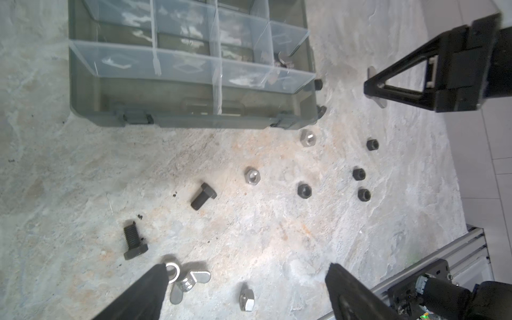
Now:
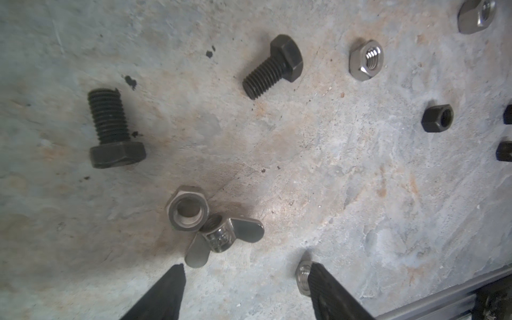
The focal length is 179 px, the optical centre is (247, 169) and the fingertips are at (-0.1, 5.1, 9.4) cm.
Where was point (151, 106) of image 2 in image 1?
[149, 224]
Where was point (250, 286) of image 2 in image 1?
[211, 312]
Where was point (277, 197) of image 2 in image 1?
[219, 254]
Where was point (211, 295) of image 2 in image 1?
out of view
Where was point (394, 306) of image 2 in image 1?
[321, 314]
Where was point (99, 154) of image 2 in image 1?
[129, 254]
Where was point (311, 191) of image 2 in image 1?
[238, 246]
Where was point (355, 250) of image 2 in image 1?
[277, 277]
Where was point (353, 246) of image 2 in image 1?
[275, 275]
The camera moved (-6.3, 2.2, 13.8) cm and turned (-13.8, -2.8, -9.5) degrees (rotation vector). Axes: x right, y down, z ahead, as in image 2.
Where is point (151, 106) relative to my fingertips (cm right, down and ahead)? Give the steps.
In image 1: (149, 224)
Lens distortion: small, but non-square pixels can throw off triangulation
Depth ≈ 10.2 cm
Right of the camera ≈ -5.5 cm
Down from the camera ≈ -3.4 cm
From the fingertips = (right, down, depth) - fingertips = (-5.5, -3.4, 10.2) - (-0.1, 5.1, 9.4) = (-5.4, -8.5, 0.8) cm
Between the fingers? no
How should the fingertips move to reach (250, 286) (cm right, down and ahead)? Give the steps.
In image 1: (211, 312)
Lens distortion: small
With the camera's turn undone = (211, 312) rotated by (13.8, 2.8, 9.5) degrees = (208, 245)
Shift in x = 208 - 250 = -42 px
Pixels from centre = 208 - 247 = -39 px
Depth = (focal length · move right - pixels from centre · move ahead) / shift = (179 · (-6.3) - (-39) · 13.8) / (-42) = (-1127.7 - (-538.2)) / (-42) = -589.5 / (-42) = 14.0 cm
Right of the camera ≈ 0.3 cm
Down from the camera ≈ 8.4 cm
From the fingertips = (right, down, depth) - fingertips = (0.3, 8.4, 14.0) - (-0.1, 5.1, 9.4) = (0.4, 3.3, 4.6) cm
Between the fingers? no
